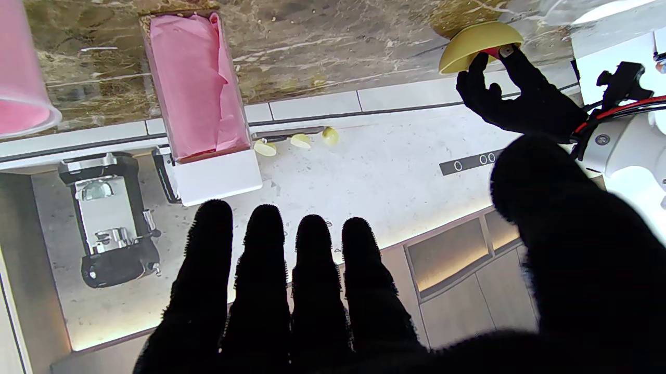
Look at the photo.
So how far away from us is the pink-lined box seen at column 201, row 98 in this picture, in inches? Its depth is about 8.1 inches.
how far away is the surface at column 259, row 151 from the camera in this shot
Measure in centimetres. The camera is 59.7 centimetres from the surface at column 259, row 151.
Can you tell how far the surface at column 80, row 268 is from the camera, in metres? About 0.475 metres.
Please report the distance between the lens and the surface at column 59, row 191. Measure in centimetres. It's roughly 48.1 centimetres from the lens.
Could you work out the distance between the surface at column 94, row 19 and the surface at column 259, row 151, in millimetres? Somewhere around 412 millimetres.
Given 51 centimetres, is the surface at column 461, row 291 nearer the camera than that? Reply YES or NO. NO
